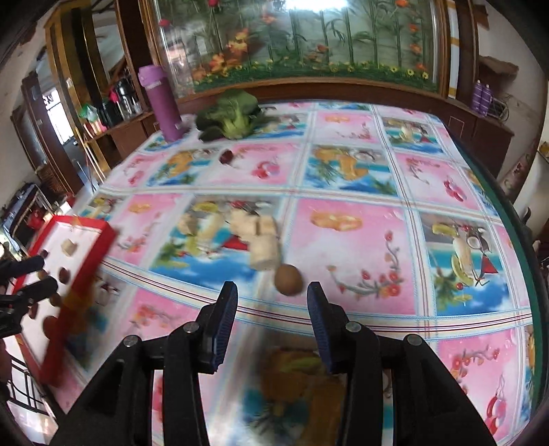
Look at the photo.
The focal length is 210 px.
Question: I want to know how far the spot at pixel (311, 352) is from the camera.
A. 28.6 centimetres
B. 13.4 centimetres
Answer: B

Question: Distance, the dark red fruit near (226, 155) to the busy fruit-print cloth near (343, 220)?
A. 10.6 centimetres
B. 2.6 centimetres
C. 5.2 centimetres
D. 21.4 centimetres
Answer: D

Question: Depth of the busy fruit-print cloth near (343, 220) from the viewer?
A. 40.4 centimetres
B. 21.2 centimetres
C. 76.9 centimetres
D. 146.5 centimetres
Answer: B

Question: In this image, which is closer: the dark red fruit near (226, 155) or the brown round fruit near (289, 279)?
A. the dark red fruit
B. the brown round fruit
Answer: B

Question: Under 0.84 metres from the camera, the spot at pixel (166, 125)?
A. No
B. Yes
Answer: B

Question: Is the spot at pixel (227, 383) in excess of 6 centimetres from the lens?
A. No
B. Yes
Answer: B

